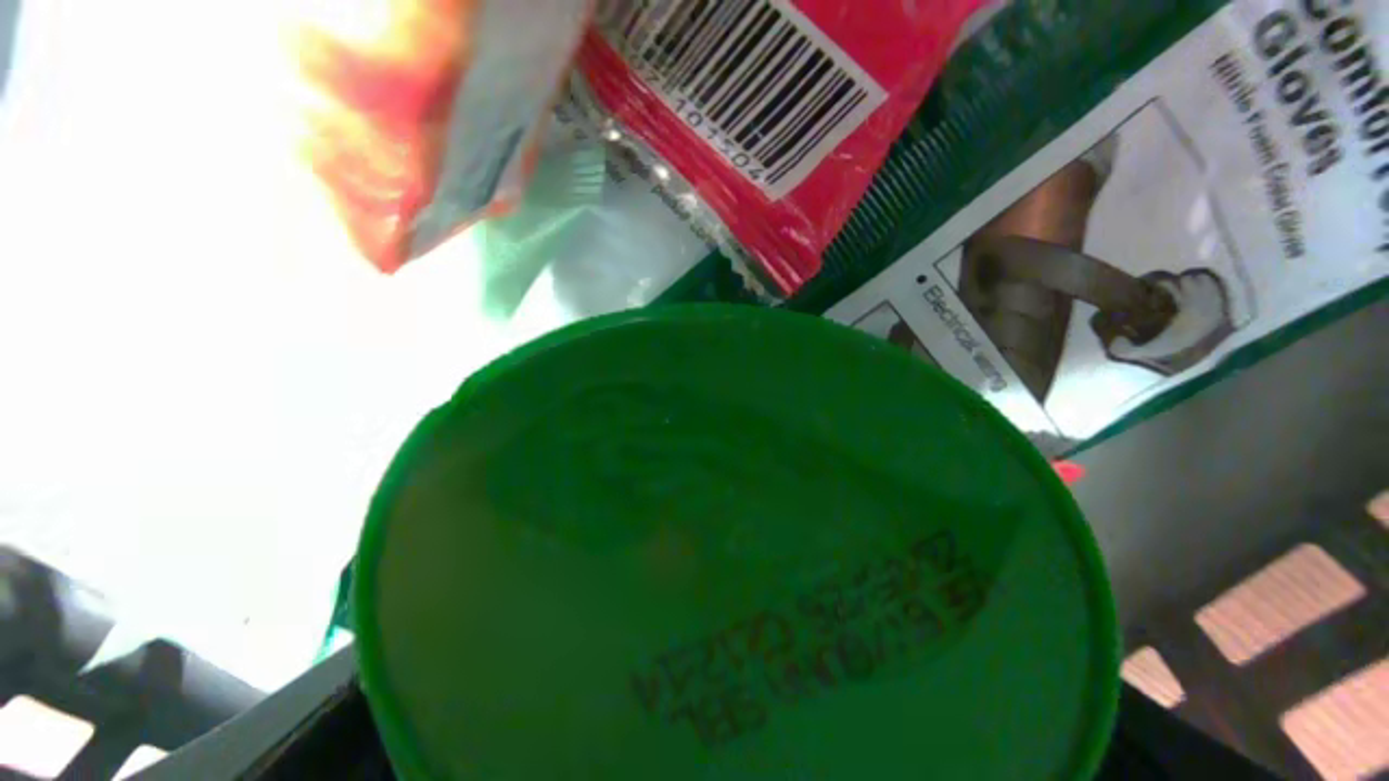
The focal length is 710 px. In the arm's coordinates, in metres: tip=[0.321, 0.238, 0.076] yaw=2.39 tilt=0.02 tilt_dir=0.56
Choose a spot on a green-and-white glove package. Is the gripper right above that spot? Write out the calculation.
Green-and-white glove package: at (1129, 239)
Spot straight below the gripper: (694, 528)
Gap right in the image ≈ 0.068 m
Gap up in the image ≈ 0.046 m
Image right, in the arm's axes = (cos(yaw), sin(yaw)) = (cos(2.39), sin(2.39)) = (-0.731, 0.683)
Image up, in the arm's axes = (-sin(yaw), cos(yaw)) = (-0.683, -0.731)
Move = gap right × image right + gap up × image up = 0.068 × (-0.731, 0.683) + 0.046 × (-0.683, -0.731) = (-0.081, 0.013) m
Goal = tip + move = (0.321, 0.238) + (-0.081, 0.013) = (0.240, 0.251) m
Length of the move = √((-0.081)² + 0.013²) = 0.082 m
Lined up (within 0.02 m)? 0.082 ≥ 0.02, so no
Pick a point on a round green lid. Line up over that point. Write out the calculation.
Round green lid: at (738, 567)
Spot straight below the gripper: (694, 528)
Gap right in the image ≈ 0.005 m
Gap up in the image ≈ 0.029 m, ignoring height (the point only appears below the landing spot because of the viewpoint)
Image right, in the arm's axes = (cos(yaw), sin(yaw)) = (cos(2.39), sin(2.39)) = (-0.731, 0.683)
Image up, in the arm's axes = (-sin(yaw), cos(yaw)) = (-0.683, -0.731)
Move = gap right × image right + gap up × image up = 0.005 × (-0.731, 0.683) + 0.029 × (-0.683, -0.731) = (-0.023, -0.018) m
Goal = tip + move = (0.321, 0.238) + (-0.023, -0.018) = (0.298, 0.220) m
Length of the move = √((-0.023)² + (-0.018)²) = 0.029 m
Already lined up (within 0.02 m)? 0.029 ≥ 0.02, so no
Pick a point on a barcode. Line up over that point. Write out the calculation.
Barcode: at (747, 79)
Spot straight below the gripper: (694, 528)
Gap right in the image ≈ 0.006 m
Gap up in the image ≈ 0.068 m
Image right, in the arm's axes = (cos(yaw), sin(yaw)) = (cos(2.39), sin(2.39)) = (-0.731, 0.683)
Image up, in the arm's axes = (-sin(yaw), cos(yaw)) = (-0.683, -0.731)
Move = gap right × image right + gap up × image up = 0.006 × (-0.731, 0.683) + 0.068 × (-0.683, -0.731) = (-0.051, -0.046) m
Goal = tip + move = (0.321, 0.238) + (-0.051, -0.046) = (0.270, 0.192) m
Length of the move = √((-0.051)² + (-0.046)²) = 0.069 m
Already lined up (within 0.02 m)? 0.069 ≥ 0.02, so no
